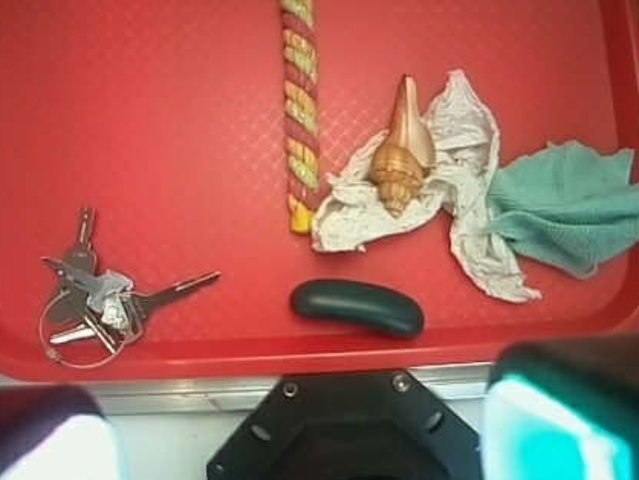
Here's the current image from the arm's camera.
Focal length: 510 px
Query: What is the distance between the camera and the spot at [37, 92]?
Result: Roughly 0.287 m.
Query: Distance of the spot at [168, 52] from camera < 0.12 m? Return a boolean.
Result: False
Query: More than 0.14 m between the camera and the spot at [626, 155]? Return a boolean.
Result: True
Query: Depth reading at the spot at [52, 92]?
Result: About 0.288 m.
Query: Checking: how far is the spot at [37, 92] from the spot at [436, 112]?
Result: Best guess: 0.231 m.
